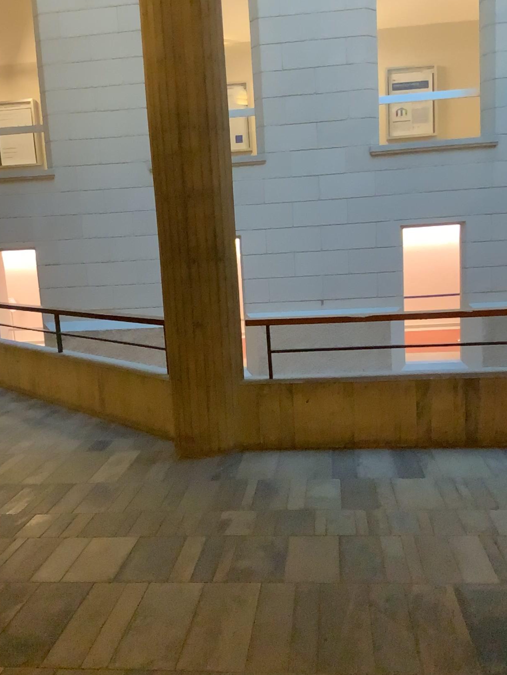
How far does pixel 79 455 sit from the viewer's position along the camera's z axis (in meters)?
4.78

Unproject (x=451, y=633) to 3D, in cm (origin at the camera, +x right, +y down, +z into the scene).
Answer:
(74, 110, 248)

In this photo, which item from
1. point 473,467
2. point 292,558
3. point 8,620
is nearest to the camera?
point 8,620

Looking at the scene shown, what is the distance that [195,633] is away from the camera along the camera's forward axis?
8.45 ft

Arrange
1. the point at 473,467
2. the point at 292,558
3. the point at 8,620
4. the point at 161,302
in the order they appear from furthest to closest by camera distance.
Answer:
the point at 161,302 → the point at 473,467 → the point at 292,558 → the point at 8,620

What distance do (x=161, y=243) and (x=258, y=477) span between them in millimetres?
1658

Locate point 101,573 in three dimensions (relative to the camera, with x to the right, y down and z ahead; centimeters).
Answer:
(-70, 109, 308)

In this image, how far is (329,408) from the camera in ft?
15.3

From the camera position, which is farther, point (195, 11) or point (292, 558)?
point (195, 11)

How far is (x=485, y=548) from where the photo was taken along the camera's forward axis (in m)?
3.11

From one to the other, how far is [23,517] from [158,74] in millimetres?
2839

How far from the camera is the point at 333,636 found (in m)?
2.51

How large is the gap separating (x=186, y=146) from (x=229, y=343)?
135 centimetres

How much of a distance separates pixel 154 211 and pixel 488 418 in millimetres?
2661

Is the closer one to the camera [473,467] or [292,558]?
[292,558]

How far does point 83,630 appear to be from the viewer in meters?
2.64

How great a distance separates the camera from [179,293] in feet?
14.8

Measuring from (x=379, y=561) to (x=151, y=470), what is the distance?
1.88m

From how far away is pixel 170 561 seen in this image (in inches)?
124

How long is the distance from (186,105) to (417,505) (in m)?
2.85

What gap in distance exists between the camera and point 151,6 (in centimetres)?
419

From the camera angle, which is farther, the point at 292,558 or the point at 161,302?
the point at 161,302

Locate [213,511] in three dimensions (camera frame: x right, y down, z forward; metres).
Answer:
(-0.22, 0.97, 3.70)
